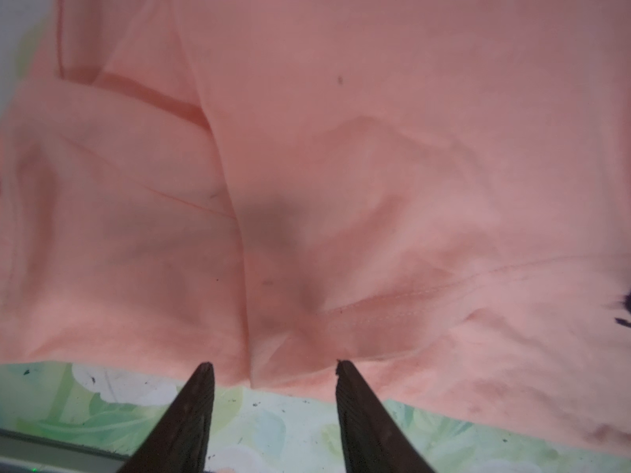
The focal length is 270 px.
gripper approach distance the dusty-pink garment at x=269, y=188:
3.7 centimetres.
Up or down in image to aim the gripper at the dusty-pink garment:
Up.
hand lateral shift for the dusty-pink garment:
0.2 centimetres to the left.
